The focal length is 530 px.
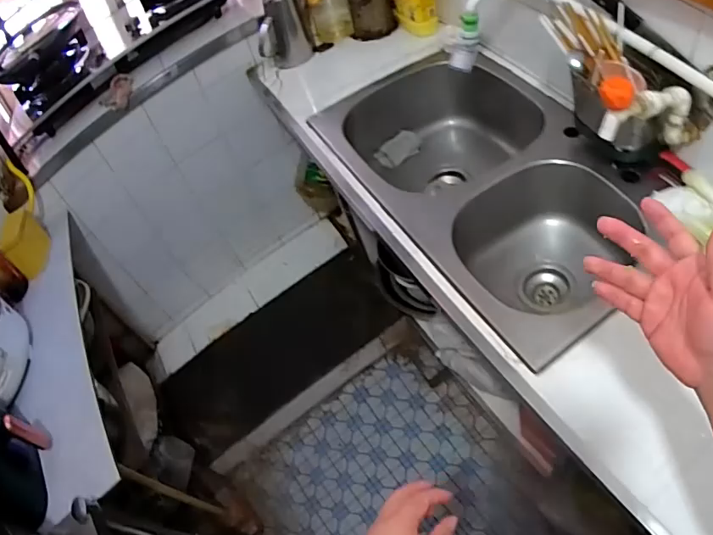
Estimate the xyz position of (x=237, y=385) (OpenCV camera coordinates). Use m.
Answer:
(-0.401, 0.358, 1.650)

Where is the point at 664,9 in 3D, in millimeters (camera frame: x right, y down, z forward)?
(407, -406, 612)

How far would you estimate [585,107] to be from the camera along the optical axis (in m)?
0.78

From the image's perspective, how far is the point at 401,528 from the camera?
41.8 centimetres

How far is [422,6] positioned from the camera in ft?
3.75

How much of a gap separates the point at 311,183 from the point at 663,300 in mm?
1305

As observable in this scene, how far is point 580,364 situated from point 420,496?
12.62 inches

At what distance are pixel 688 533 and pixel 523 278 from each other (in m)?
0.56

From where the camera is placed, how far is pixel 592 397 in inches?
24.01

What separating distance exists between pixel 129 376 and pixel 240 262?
526 millimetres

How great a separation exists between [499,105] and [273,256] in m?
1.00

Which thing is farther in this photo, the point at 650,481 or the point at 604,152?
the point at 604,152

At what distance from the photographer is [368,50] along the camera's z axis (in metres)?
1.23

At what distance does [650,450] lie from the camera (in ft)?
1.79

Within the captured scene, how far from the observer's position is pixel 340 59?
4.095 ft

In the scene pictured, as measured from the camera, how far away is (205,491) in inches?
56.73

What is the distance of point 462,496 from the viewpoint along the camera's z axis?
4.202 ft

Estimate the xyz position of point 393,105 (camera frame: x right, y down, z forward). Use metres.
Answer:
(0.066, -0.371, 1.175)

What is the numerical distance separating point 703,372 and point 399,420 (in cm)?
126.6
